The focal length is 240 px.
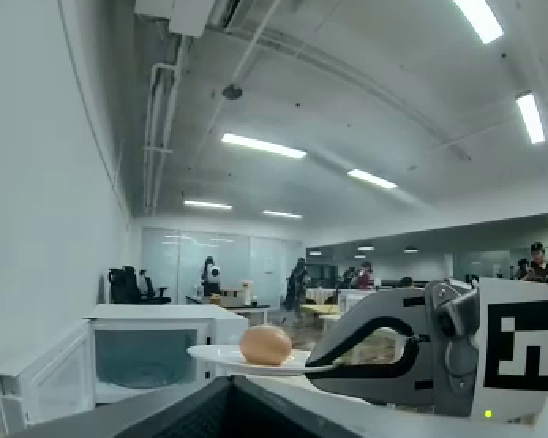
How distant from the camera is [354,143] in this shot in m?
4.495

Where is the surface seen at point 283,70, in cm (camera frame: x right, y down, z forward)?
(17.0, -183.6, 283.7)

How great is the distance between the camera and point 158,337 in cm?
55.0

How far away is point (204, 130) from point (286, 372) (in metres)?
4.396

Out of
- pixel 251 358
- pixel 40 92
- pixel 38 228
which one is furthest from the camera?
pixel 38 228

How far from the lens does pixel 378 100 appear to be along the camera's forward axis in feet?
9.732

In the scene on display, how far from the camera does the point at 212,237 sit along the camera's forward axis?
18.566ft

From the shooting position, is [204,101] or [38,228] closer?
[38,228]

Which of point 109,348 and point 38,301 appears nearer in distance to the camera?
point 109,348

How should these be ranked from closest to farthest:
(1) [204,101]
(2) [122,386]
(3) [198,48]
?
1. (2) [122,386]
2. (3) [198,48]
3. (1) [204,101]

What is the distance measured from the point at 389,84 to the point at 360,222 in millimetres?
3973

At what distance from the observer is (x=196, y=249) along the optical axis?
5.478 m

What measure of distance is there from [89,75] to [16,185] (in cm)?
107.5

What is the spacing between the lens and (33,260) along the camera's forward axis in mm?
641

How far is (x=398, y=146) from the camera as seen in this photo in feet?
14.517

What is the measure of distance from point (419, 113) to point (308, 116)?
160.8cm

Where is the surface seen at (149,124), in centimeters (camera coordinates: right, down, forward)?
(-129.6, -108.1, 232.9)

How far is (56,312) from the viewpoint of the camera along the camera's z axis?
829 millimetres

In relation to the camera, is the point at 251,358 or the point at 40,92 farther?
the point at 40,92

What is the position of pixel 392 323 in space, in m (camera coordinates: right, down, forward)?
(0.100, 0.080, 0.178)

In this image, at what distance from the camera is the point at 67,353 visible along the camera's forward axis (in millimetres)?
273

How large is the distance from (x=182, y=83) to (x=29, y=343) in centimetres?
329.8

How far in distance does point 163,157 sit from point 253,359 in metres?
3.322
